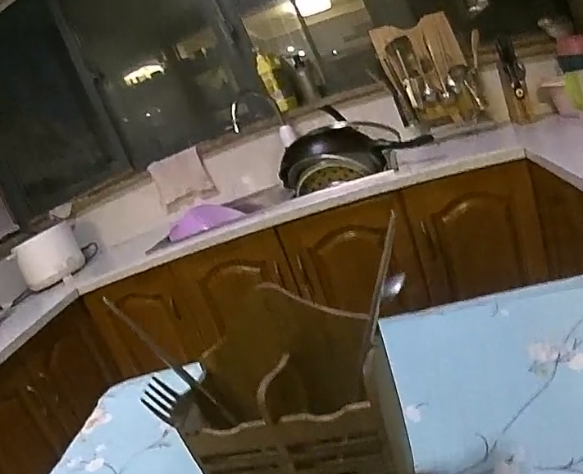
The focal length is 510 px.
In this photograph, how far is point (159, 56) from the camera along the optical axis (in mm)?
2038

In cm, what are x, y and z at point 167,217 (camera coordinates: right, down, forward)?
(-50.2, -9.0, 204.4)

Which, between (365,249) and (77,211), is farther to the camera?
(77,211)

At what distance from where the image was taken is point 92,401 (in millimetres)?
1465

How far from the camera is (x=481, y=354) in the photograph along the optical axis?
49.7 centimetres

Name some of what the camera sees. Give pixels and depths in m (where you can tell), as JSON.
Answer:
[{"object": "holder", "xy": [314, 462], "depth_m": 0.316}, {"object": "fork", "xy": [158, 394]}]

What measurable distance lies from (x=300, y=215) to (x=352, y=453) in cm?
108.0

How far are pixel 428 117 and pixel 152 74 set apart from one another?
1168mm

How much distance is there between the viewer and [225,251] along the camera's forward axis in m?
1.448

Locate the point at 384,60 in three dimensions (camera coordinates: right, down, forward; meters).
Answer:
(0.300, -0.586, 1.561)

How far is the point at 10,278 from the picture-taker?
187.7 centimetres

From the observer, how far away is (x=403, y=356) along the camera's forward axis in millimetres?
550

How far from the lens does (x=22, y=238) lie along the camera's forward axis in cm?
212.1

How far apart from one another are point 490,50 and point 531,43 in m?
0.279

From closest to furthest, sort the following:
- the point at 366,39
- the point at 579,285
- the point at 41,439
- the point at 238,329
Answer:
the point at 238,329
the point at 579,285
the point at 41,439
the point at 366,39

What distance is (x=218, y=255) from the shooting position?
1456 millimetres

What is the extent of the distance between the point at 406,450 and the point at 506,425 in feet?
0.353

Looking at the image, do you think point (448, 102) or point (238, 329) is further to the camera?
point (448, 102)
